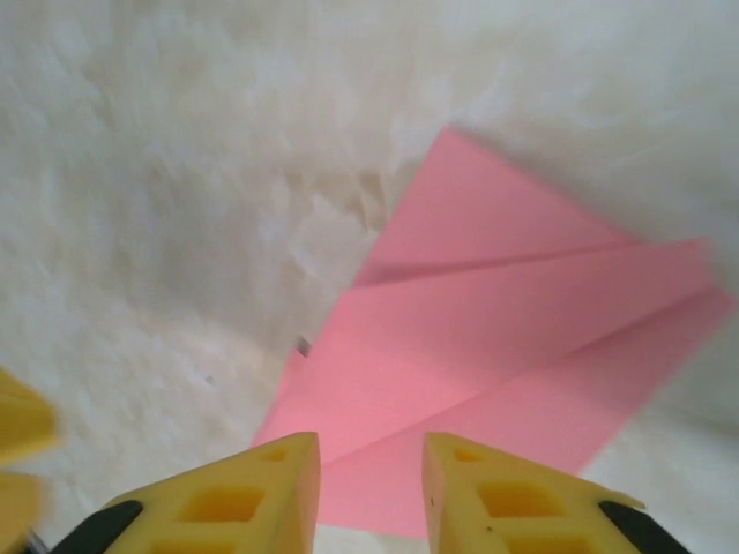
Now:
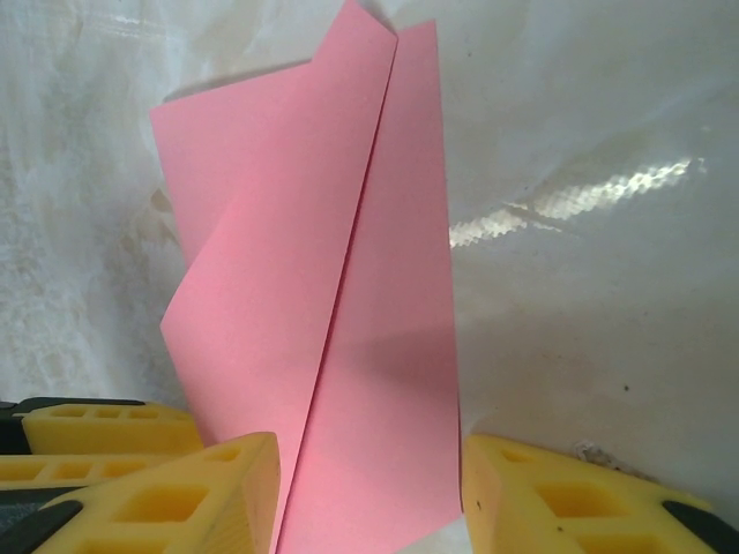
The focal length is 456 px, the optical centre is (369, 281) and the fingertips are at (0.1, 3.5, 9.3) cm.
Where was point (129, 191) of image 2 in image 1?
[335, 145]
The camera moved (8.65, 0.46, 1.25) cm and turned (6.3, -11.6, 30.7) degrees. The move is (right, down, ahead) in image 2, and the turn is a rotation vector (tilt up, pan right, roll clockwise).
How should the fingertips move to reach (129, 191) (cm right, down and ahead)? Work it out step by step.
Same point in image 1: (335, 145)
Lens distortion: small
Without the rotation = (335, 145) rotated by (-6.3, 11.6, -30.7) degrees = (373, 208)
Shift in x = 373 - 129 = 244 px
Pixels from centre = 373 - 369 = 4 px
Depth = (focal length * move right - pixels from centre * move ahead) / shift = (456 * 8.65 - 4 * 1.25) / 244 = (3944.4 - 5) / 244 = 3939.4 / 244 = 16.1 cm
Right of the camera = (x - centre x) * depth / focal length = (129 - 369) * 16.1 / 456 = -8.5 cm
Down from the camera = (y - centre y) * depth / focal length = (191 - 281) * 16.1 / 456 = -3.2 cm
Offset = (right, down, depth) - fingertips = (-8.5, -3.2, 16.1) - (0.1, 3.5, 9.3) = (-8.6, -6.7, 6.8) cm
Between the fingers? no
